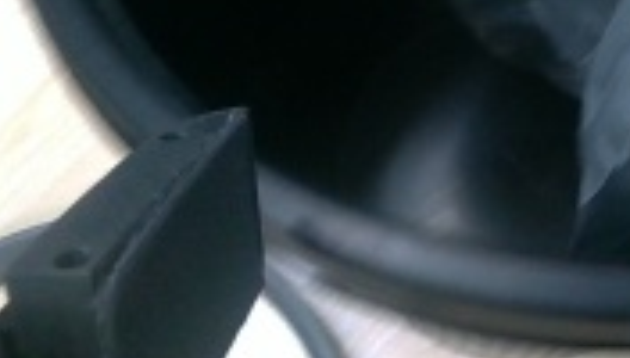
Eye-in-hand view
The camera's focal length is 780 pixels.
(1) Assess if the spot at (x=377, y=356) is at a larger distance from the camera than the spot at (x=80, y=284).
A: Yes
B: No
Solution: A
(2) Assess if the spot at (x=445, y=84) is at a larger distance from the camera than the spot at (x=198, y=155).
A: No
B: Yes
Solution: B
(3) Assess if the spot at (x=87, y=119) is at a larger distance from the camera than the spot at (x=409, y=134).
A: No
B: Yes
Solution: B
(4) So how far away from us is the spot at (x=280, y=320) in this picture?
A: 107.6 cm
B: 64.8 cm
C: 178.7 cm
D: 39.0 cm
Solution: D
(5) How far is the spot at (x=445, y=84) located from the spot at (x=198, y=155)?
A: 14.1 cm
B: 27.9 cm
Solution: B
